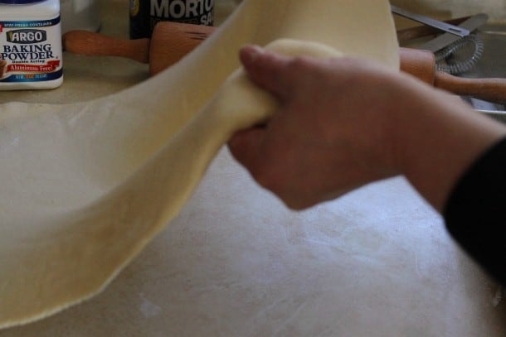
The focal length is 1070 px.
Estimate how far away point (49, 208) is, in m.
1.115
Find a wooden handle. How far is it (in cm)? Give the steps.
Location: (105, 45)
Edge pixels: (62, 40), (148, 51)
Apparent size = sqrt((148 - 62)^2 + (51 - 40)^2) = 87 px
Real size: about 11.2 cm
Depth = focal length * real size / apparent size = 1070 * 11.2 / 87 = 137.7 cm
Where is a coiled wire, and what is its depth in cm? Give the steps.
Location: (456, 46)
Edge pixels: (437, 69), (483, 41)
Apparent size = sqrt((483 - 437)^2 + (69 - 41)^2) = 54 px
Real size: about 7.3 cm
Depth = focal length * real size / apparent size = 1070 * 7.3 / 54 = 144.6 cm
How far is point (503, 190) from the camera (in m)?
0.851
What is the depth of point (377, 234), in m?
1.151
